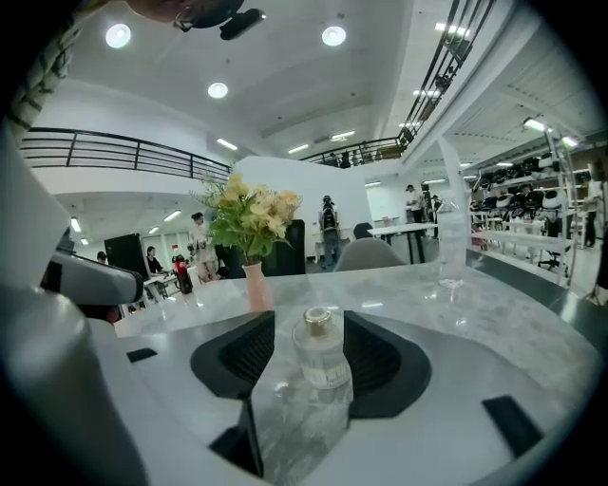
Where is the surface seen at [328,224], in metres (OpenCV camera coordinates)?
(0.472, -0.367, 2.894)

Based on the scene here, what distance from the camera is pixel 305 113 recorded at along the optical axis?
411.0cm

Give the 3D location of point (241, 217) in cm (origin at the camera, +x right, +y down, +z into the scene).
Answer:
(-11.4, -4.4, 24.5)

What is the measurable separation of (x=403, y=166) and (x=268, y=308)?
5.180 metres

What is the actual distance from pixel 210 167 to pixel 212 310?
454.6 centimetres

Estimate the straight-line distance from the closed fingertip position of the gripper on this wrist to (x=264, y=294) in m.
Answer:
0.239

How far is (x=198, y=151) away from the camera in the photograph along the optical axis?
3090mm

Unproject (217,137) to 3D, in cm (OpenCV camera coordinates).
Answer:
(-272.1, -326.6, 345.4)

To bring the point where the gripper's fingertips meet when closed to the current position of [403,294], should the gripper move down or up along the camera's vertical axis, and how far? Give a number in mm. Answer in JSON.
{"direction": "down", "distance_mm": 67}

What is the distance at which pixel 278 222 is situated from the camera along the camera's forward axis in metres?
0.272

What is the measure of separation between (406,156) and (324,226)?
3262 millimetres

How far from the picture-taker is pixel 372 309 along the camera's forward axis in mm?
262

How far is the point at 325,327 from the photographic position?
0.454 ft

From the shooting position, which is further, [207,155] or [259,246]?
[207,155]

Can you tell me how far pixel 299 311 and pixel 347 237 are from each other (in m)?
2.938

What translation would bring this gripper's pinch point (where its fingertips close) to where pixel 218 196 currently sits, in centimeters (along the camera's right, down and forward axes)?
(-14.2, -13.2, 11.5)

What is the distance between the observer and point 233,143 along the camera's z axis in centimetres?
393.1

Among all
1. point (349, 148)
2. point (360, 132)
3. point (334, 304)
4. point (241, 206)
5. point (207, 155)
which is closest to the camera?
point (241, 206)

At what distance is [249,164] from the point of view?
3.660m

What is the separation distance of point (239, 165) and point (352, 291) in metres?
4.659

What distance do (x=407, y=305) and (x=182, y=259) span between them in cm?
84.7

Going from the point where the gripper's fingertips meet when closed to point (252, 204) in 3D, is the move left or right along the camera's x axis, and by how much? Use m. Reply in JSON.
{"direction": "left", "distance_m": 0.088}

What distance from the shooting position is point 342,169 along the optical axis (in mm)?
3145

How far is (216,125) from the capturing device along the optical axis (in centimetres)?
332.5

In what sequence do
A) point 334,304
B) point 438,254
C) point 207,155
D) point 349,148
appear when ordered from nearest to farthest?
point 334,304 < point 438,254 < point 207,155 < point 349,148

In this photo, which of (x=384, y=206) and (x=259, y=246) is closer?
(x=259, y=246)

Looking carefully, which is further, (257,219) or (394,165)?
(394,165)
